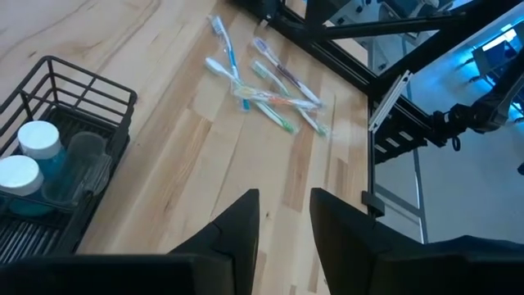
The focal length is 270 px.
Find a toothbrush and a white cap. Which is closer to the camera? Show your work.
Toothbrush: pixel (264, 50), depth ≈ 51.3 cm
White cap: pixel (38, 135), depth ≈ 18.6 cm
Compare the depths: 18.6 < 51.3
Closer: white cap
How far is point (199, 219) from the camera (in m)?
0.32
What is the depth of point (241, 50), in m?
0.48
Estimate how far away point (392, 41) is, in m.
3.25
